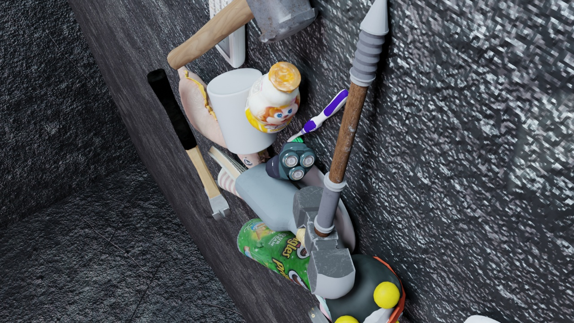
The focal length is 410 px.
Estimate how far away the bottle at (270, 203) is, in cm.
62.0
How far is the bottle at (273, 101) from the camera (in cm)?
49.2
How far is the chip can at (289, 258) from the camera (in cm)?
65.0
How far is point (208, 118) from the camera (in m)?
0.71
